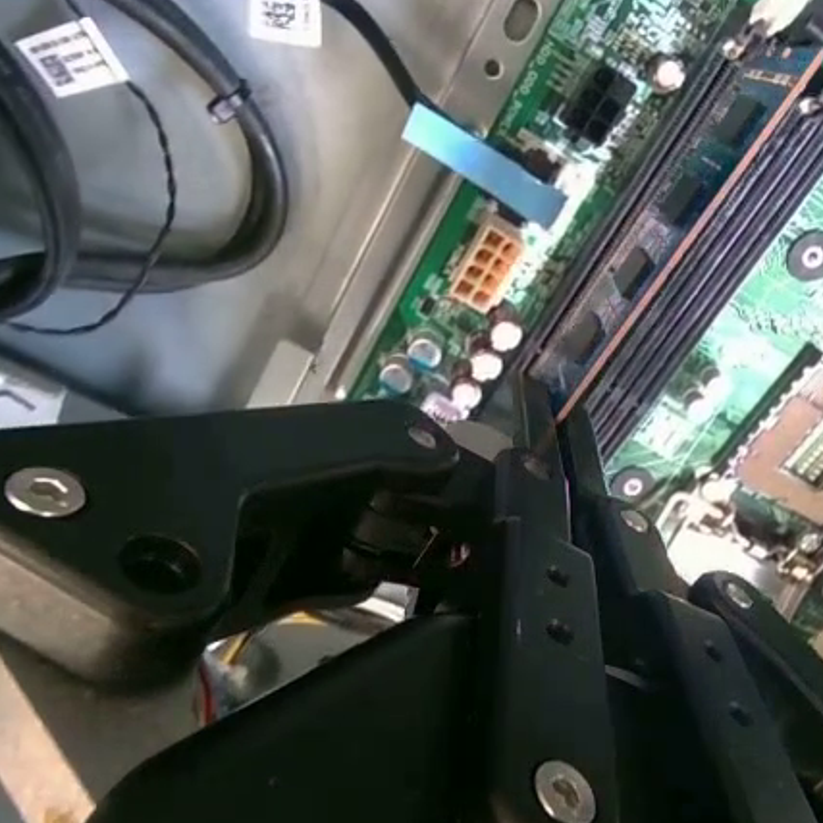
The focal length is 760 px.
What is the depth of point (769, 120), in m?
0.148
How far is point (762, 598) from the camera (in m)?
0.119
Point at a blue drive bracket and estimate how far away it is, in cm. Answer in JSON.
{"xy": [446, 141], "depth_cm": 15.2}
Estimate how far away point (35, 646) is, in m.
0.065
